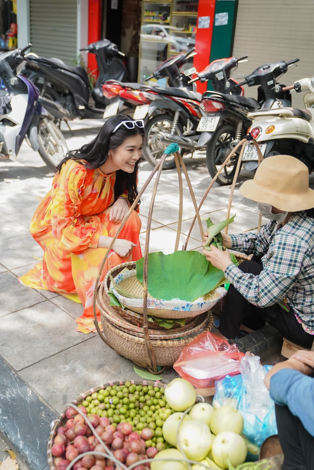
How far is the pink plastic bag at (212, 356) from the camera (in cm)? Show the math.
Endpoints: (191, 383), (235, 344)
Actual span: about 27.0 cm
Span in pixels = sqrt((235 - 191)^2 + (383 - 344)^2) = 59 px
Focal length: about 440 px
Distance from the camera = focal length * actual span / span in pixels = 440 * 27.0 / 59 = 201.4 cm
